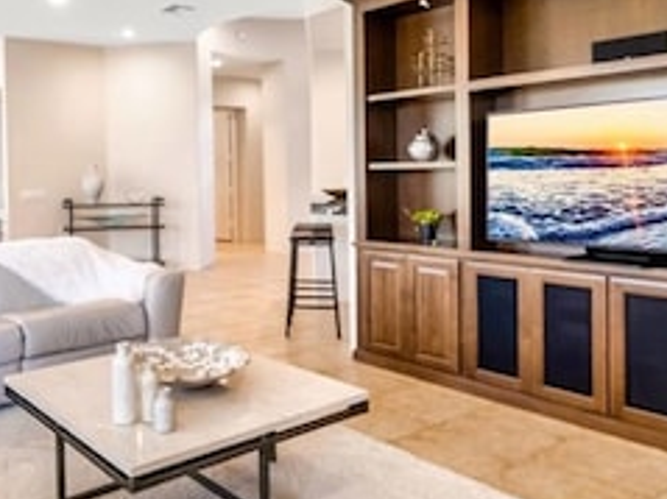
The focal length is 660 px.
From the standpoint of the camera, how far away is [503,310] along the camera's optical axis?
381cm

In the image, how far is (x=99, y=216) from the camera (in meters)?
7.97

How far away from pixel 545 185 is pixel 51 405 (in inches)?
105

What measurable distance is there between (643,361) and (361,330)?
1560 mm

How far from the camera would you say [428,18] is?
432 cm

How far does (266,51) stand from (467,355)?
5.83m

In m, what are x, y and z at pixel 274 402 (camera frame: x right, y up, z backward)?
(-0.24, -0.53, -2.41)

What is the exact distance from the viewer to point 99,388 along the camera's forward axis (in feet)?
7.86

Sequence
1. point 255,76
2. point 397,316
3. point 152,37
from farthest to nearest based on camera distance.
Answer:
point 255,76, point 152,37, point 397,316

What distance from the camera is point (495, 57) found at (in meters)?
3.99

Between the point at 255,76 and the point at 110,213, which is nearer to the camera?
the point at 110,213

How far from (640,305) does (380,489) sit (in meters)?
1.48

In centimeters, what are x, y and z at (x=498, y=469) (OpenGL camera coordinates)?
(59, -87, -304)

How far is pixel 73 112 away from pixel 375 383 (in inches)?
221

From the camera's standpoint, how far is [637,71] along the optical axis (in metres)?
3.47

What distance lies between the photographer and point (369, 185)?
443 centimetres

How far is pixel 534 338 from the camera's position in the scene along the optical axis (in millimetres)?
3701

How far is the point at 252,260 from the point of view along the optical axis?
8.90m

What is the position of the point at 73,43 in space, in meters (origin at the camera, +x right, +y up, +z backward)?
(-3.29, 2.61, -7.54)

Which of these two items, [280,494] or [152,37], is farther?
[152,37]

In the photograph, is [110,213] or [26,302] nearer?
[26,302]

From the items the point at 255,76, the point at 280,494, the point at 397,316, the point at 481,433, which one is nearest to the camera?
the point at 280,494

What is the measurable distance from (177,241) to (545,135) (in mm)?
5532
